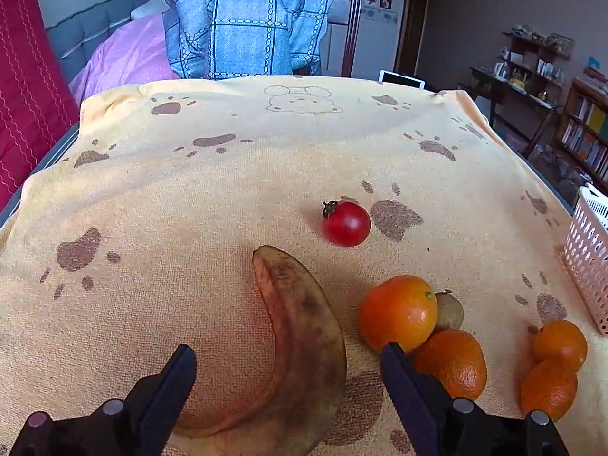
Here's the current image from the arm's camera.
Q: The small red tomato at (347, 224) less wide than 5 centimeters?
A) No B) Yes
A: B)
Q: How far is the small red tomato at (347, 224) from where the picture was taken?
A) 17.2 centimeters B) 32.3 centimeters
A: A)
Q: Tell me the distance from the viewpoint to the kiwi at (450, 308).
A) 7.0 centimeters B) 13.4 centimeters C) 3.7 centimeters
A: B)
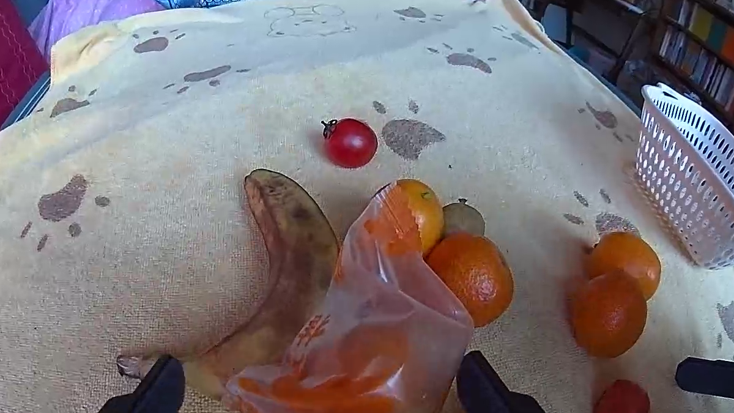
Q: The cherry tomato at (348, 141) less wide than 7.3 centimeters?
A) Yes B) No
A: A)
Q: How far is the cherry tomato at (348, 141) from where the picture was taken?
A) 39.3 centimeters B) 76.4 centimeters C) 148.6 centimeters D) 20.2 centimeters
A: D)
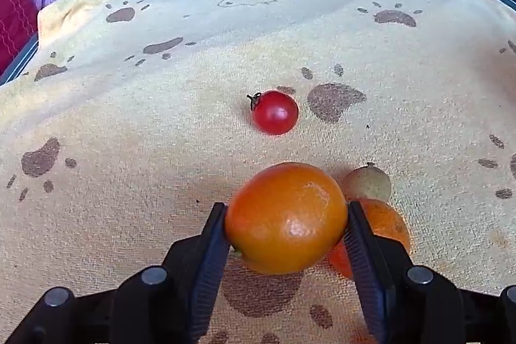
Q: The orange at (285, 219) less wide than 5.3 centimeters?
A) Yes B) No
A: A)
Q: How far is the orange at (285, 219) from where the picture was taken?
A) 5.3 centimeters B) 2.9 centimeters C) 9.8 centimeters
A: C)
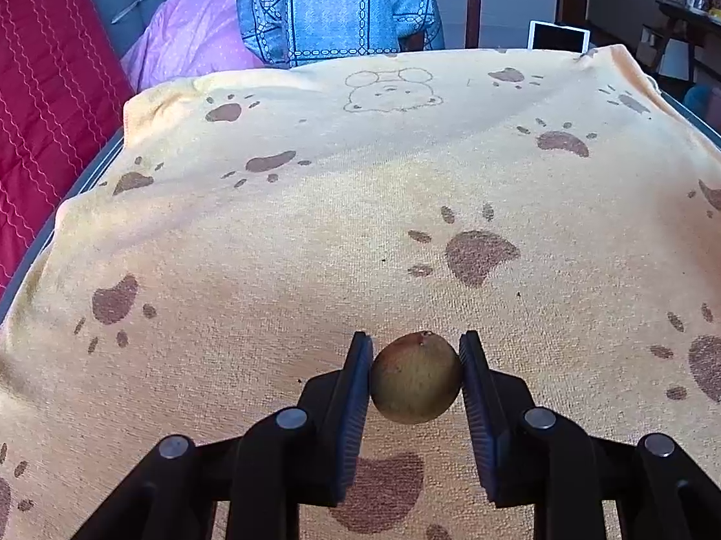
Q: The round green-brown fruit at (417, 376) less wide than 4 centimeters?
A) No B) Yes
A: B)
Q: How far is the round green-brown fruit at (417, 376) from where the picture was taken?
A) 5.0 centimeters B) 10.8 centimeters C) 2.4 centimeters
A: B)
